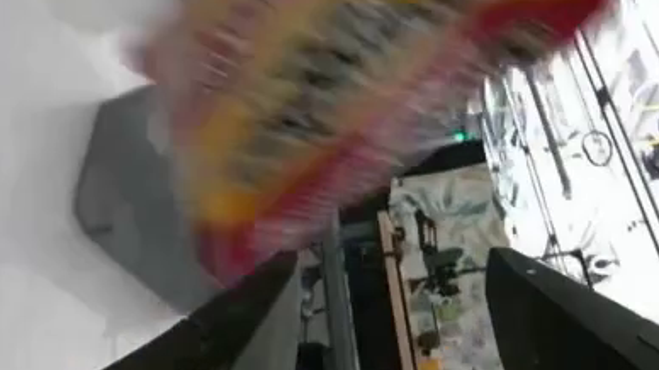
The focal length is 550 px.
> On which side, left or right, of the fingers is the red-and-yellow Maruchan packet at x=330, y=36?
left
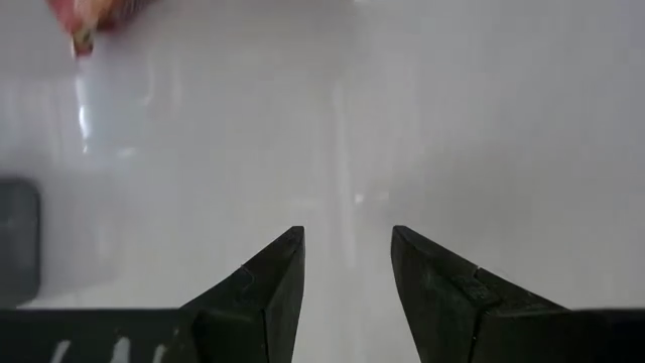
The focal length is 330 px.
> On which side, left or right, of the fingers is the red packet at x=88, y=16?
left
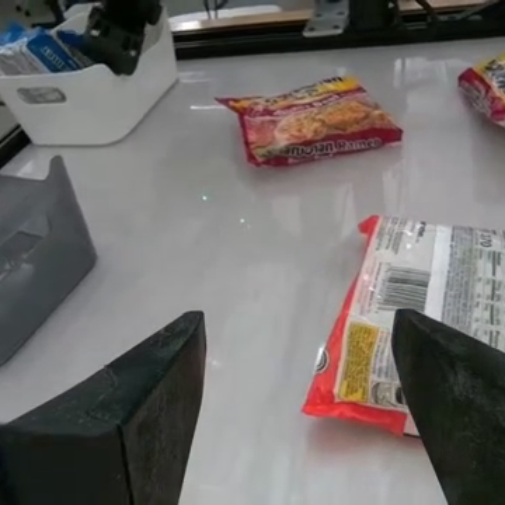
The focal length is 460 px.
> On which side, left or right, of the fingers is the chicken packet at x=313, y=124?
right
